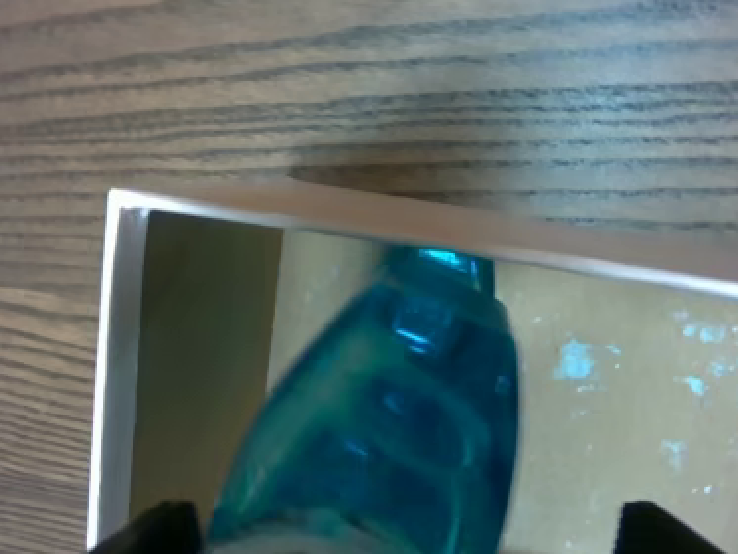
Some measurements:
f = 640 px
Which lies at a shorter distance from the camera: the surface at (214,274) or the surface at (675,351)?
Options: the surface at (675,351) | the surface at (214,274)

the surface at (214,274)

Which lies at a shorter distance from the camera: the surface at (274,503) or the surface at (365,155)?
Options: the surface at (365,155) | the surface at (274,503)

the surface at (274,503)

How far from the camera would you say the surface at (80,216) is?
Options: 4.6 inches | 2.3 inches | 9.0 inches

9.0 inches

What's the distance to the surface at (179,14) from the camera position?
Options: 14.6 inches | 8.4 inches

8.4 inches

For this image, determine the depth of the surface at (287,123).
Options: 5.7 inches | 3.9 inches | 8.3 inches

8.3 inches

